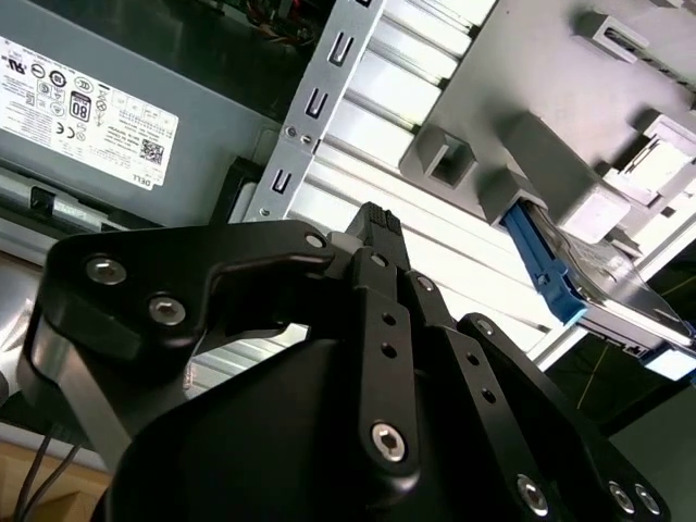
**Question:** Please tell me the depth of the disk seen at (x=593, y=288) as seen from the camera. (Unit: centimetres) Number only.
**Answer:** 24.9

**Question:** Depth estimate for pixel (x=184, y=262), please. (Unit: centimetres) Number only.
**Answer:** 8.4

**Question:** Let me know the depth of pixel (x=612, y=398). (Unit: centimetres) Number only.
**Answer:** 165.6

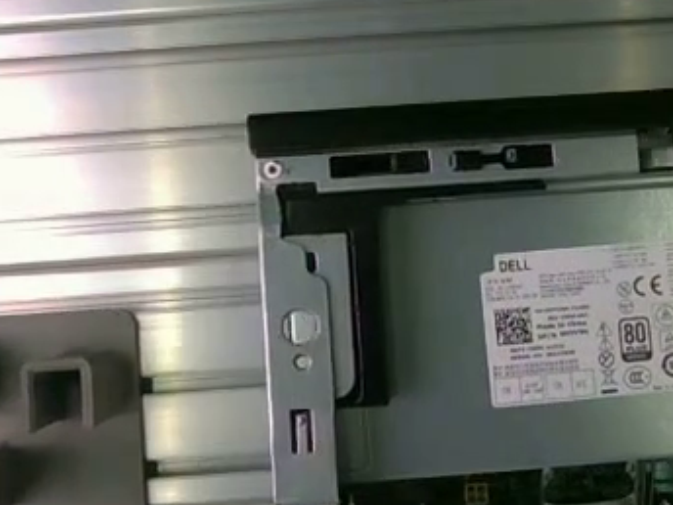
**Question:** Please tell me the depth of pixel (x=668, y=451) as seen from the camera. (Unit: centimetres) Number only.
**Answer:** 21.6

**Question:** Depth estimate for pixel (x=374, y=288), please. (Unit: centimetres) Number only.
**Answer:** 20.7

**Question:** Let me know the depth of pixel (x=239, y=91). (Unit: centimetres) Number only.
**Answer:** 37.7

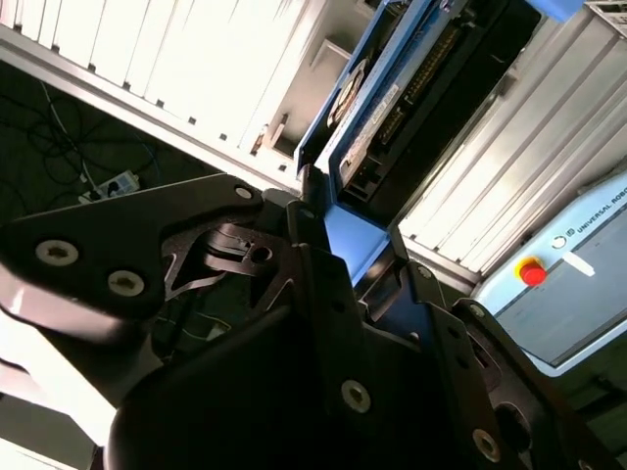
**Question:** Please tell me the depth of pixel (x=501, y=233) as seen from the camera. (Unit: centimetres) Number only.
**Answer:** 52.2

**Question:** Depth estimate for the disk seen at (x=377, y=112), please. (Unit: centimetres) Number only.
**Answer:** 13.7

**Question:** Let me know the depth of pixel (x=461, y=81). (Unit: centimetres) Number only.
**Answer:** 12.0

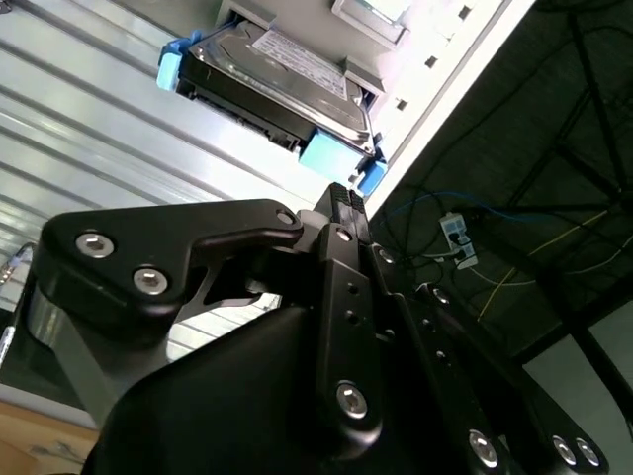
**Question:** Please tell me the depth of pixel (x=384, y=271) as seen from the camera. (Unit: centimetres) Number only.
**Answer:** 11.8

**Question:** Depth estimate for the disk seen at (x=277, y=79), please. (Unit: centimetres) Number only.
**Answer:** 19.3

**Question:** Let me know the depth of pixel (x=454, y=360). (Unit: centimetres) Number only.
**Answer:** 8.7

